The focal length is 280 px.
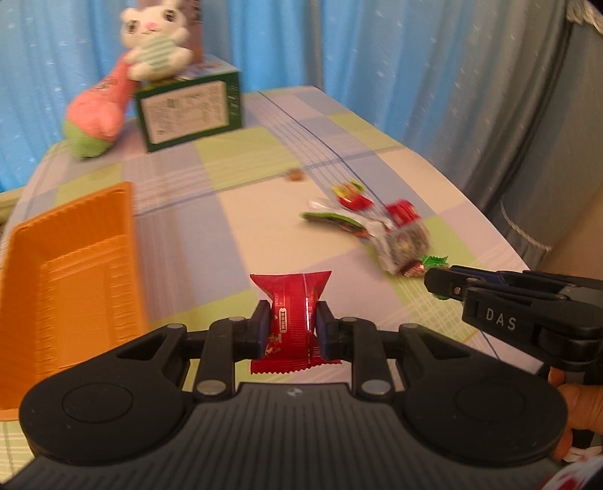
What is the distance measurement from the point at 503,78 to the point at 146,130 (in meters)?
1.17

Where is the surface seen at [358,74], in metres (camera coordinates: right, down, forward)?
(0.214, -0.549, 0.815)

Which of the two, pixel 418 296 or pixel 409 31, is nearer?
pixel 418 296

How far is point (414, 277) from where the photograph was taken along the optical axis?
32.2 cm

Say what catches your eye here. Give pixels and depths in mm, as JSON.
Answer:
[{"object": "red snack packet", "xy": [291, 302], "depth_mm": 131}, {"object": "green box", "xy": [188, 109], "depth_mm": 460}, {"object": "orange tray", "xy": [71, 278], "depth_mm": 286}, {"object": "tiny brown candy", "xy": [295, 175], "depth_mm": 434}, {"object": "checked tablecloth", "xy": [233, 226], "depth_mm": 366}, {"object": "plush rabbit", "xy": [156, 41], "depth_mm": 369}]

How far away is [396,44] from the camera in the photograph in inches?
26.94

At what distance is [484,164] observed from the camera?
109.5 cm

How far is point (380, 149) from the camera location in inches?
20.34

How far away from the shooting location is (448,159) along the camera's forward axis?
1.08 metres

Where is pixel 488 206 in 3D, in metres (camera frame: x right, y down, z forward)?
(1.025, -0.168, 1.225)

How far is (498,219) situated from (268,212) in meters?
1.24

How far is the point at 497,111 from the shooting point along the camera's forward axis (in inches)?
31.89

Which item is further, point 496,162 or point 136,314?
point 496,162

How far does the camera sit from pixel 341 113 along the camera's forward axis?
24.45 inches

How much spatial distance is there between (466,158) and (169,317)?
123.2 cm

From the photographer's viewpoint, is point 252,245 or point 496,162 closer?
point 252,245

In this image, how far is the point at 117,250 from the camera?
1.060 ft

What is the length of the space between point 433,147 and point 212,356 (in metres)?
1.26
